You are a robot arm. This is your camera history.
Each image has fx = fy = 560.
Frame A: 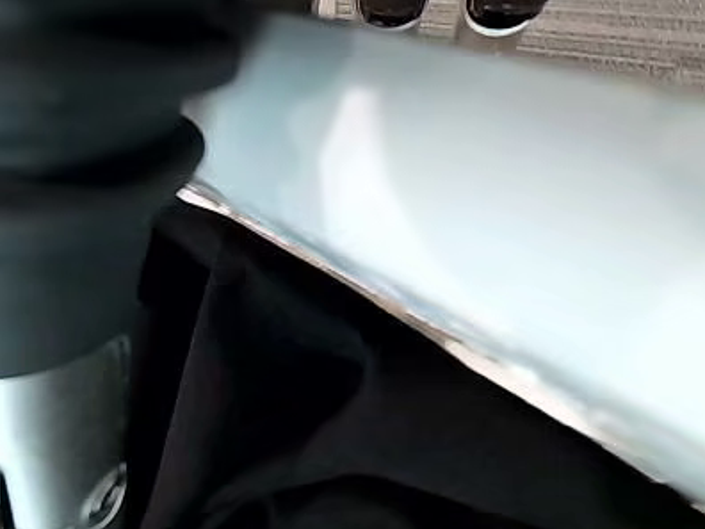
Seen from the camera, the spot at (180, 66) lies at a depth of 0.069 metres.
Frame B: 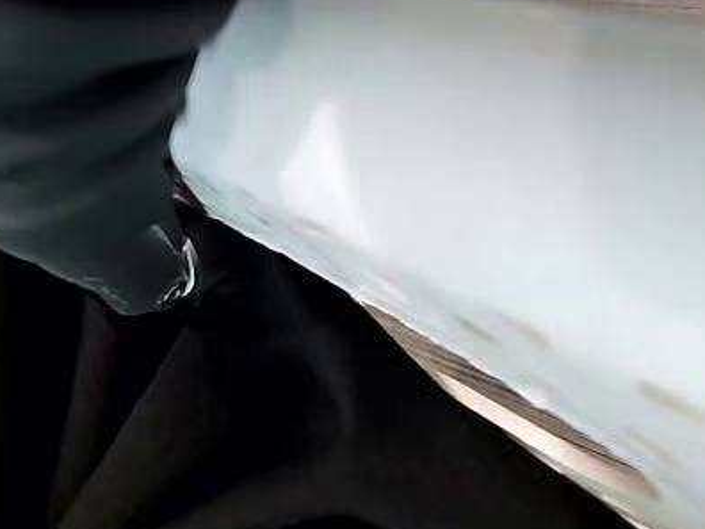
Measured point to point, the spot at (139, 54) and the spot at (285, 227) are 0.025 metres apart.
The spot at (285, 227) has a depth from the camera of 0.070 metres.
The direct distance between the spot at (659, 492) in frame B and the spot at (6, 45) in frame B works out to 0.080 metres.
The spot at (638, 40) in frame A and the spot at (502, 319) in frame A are 0.641 metres apart.
